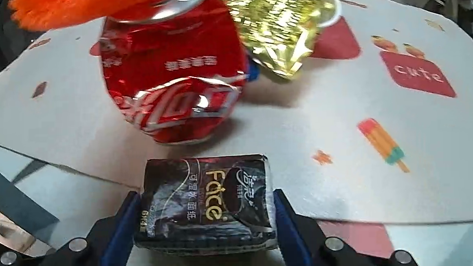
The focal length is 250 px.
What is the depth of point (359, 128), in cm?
16.4
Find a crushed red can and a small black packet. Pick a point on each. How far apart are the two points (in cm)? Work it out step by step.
Crushed red can: at (175, 64), depth ≈ 15.3 cm
Small black packet: at (202, 206), depth ≈ 10.6 cm
Offset across the image ≈ 7.7 cm
Depth offset = 15.3 − 10.6 = 4.7 cm
Distance = √(offset across the image² + depth offset²) = √(7.7² + 4.7²) = 9.0 cm
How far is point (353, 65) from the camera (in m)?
0.221
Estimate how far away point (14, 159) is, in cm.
20.1
